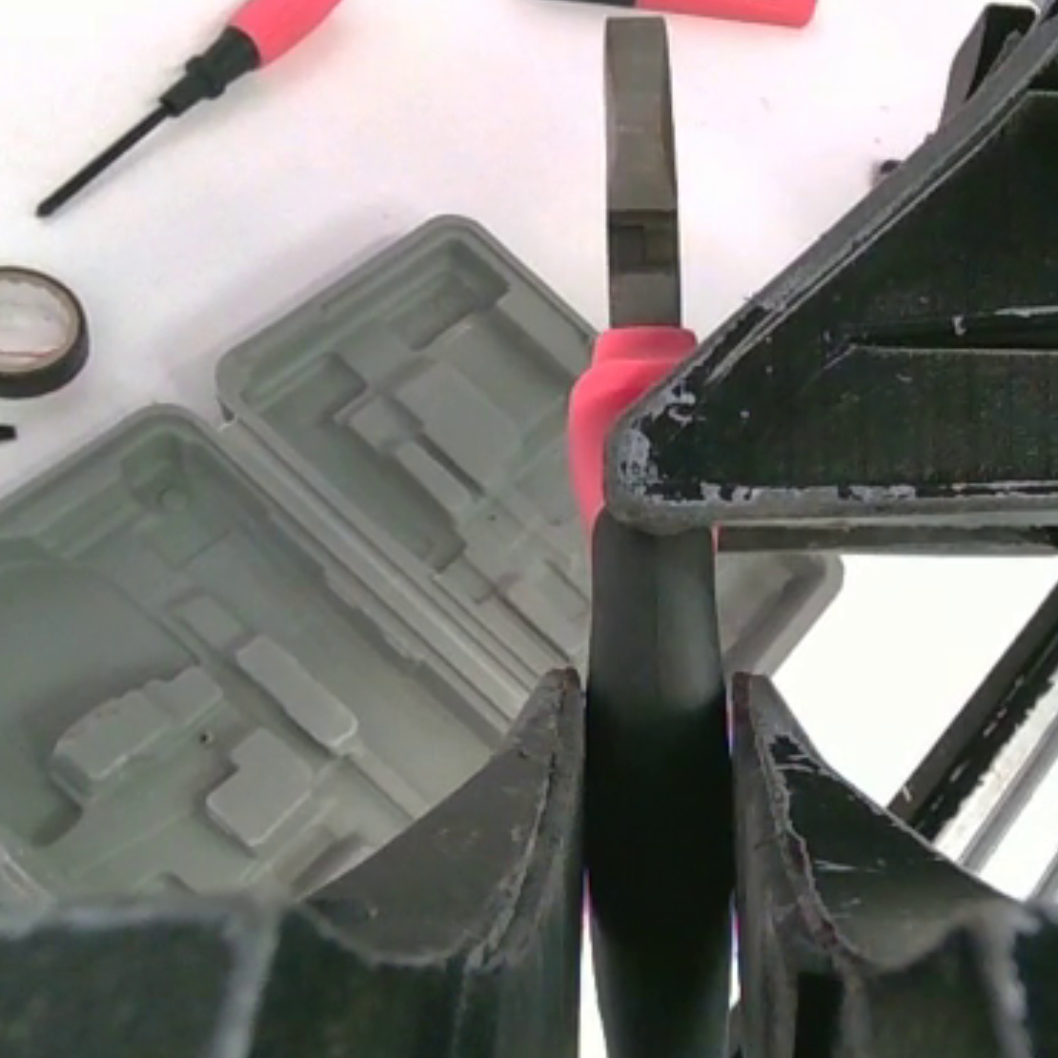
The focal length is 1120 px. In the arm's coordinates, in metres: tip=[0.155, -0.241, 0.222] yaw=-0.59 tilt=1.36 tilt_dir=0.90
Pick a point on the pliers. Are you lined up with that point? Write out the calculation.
Pliers: at (656, 722)
Spot straight below the gripper: (664, 704)
Gap right in the image ≈ -0.006 m
Gap up in the image ≈ -0.008 m
Image right, in the arm's axes = (cos(yaw), sin(yaw)) = (cos(-0.59), sin(-0.59)) = (0.831, -0.556)
Image up, in the arm's axes = (-sin(yaw), cos(yaw)) = (0.556, 0.831)
Move = gap right × image right + gap up × image up = -0.006 × (0.831, -0.556) + (-0.008) × (0.556, 0.831) = (-0.009, -0.003) m
Goal = tip + move = (0.155, -0.241) + (-0.009, -0.003) = (0.146, -0.244) m
Length of the move = √((-0.009)² + (-0.003)²) = 0.009 m
Lined up (within 0.02 m)? 0.009 < 0.02, so yes
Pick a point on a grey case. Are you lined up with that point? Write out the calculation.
Grey case: at (198, 664)
Spot straight below the gripper: (664, 704)
Gap right in the image ≈ -0.072 m
Gap up in the image ≈ 0.072 m
Image right, in the arm's axes = (cos(yaw), sin(yaw)) = (cos(-0.59), sin(-0.59)) = (0.831, -0.556)
Image up, in the arm's axes = (-sin(yaw), cos(yaw)) = (0.556, 0.831)
Move = gap right × image right + gap up × image up = -0.072 × (0.831, -0.556) + 0.072 × (0.556, 0.831) = (-0.020, 0.100) m
Goal = tip + move = (0.155, -0.241) + (-0.020, 0.100) = (0.135, -0.141) m
Length of the move = √((-0.020)² + 0.100²) = 0.102 m
Lined up (within 0.02 m)? 0.102 ≥ 0.02, so no
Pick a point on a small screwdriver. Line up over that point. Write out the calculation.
Small screwdriver: at (293, 4)
Spot straight below the gripper: (664, 704)
Gap right in the image ≈ -0.087 m
Gap up in the image ≈ 0.341 m
Image right, in the arm's axes = (cos(yaw), sin(yaw)) = (cos(-0.59), sin(-0.59)) = (0.831, -0.556)
Image up, in the arm's axes = (-sin(yaw), cos(yaw)) = (0.556, 0.831)
Move = gap right × image right + gap up × image up = -0.087 × (0.831, -0.556) + 0.341 × (0.556, 0.831) = (0.117, 0.332) m
Goal = tip + move = (0.155, -0.241) + (0.117, 0.332) = (0.272, 0.091) m
Length of the move = √(0.117² + 0.332²) = 0.352 m
Lined up to begin with (within 0.02 m)? 0.352 ≥ 0.02, so no
